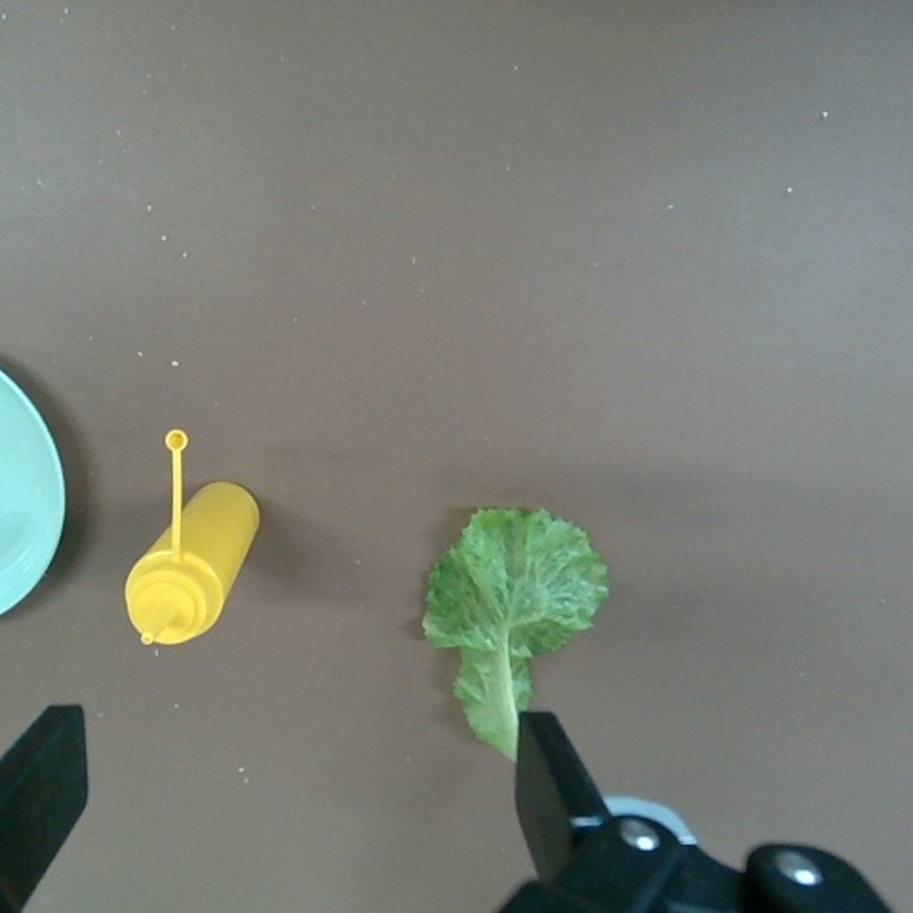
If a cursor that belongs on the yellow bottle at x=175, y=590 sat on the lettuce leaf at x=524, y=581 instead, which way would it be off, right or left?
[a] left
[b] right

[b] right

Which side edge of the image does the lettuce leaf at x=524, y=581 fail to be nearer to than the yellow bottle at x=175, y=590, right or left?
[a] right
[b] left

[b] left

